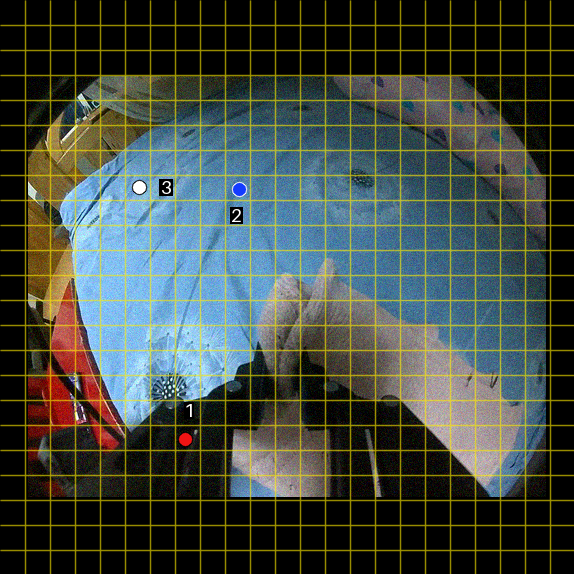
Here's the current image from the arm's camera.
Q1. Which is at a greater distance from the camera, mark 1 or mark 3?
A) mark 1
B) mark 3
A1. B

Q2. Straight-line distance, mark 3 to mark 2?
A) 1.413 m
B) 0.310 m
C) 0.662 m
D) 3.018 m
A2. B

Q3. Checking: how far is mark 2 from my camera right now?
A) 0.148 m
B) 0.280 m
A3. B

